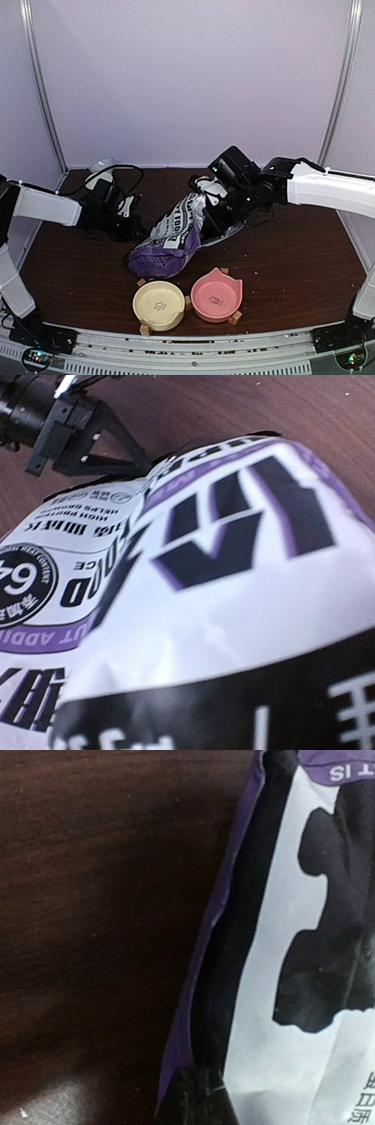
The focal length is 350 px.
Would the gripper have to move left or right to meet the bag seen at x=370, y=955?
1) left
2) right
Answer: 2
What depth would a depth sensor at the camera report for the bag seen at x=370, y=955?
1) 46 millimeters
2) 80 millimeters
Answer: 2
